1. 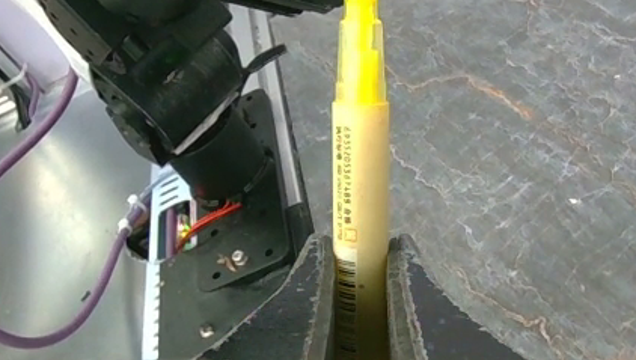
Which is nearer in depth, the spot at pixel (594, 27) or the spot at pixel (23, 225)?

The spot at pixel (594, 27)

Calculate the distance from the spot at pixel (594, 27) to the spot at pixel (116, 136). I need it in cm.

About 43.9 cm

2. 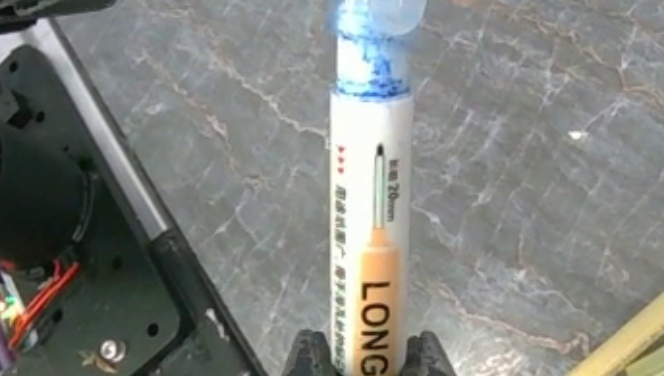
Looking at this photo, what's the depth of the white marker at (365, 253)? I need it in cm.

About 11.3 cm

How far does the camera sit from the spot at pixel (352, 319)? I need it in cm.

About 11.7 cm

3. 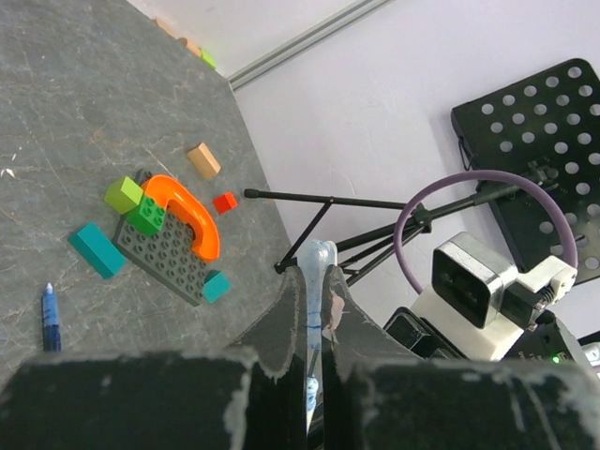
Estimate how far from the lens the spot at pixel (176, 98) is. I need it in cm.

About 67.7 cm

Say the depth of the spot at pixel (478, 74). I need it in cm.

About 81.0 cm

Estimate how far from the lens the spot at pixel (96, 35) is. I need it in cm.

About 54.0 cm

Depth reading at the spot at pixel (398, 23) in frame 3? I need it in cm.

About 87.6 cm

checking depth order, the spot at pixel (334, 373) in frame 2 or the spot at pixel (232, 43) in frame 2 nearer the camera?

The spot at pixel (334, 373) in frame 2

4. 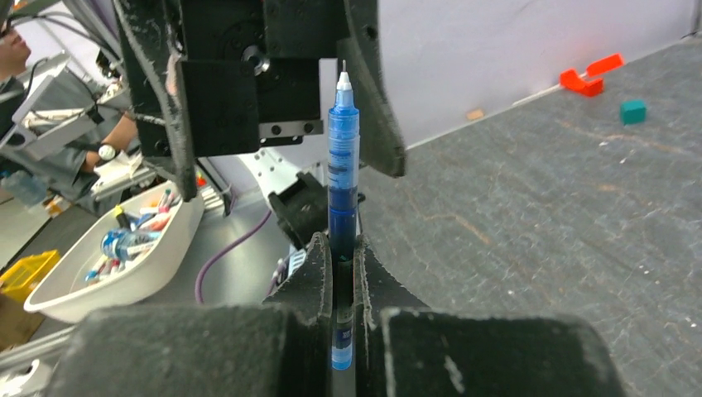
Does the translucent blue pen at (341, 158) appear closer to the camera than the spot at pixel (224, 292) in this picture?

Yes

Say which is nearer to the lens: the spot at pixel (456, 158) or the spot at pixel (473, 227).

The spot at pixel (473, 227)

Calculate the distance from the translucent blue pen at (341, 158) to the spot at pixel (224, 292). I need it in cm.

About 55.7 cm

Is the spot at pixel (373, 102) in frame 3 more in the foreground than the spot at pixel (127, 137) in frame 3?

No

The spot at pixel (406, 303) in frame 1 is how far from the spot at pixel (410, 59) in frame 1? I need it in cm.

About 44.6 cm

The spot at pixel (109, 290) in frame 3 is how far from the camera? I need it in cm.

About 38.4 cm

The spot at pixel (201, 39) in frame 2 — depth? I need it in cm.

About 42.0 cm

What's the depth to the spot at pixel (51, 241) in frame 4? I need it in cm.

About 354.5 cm

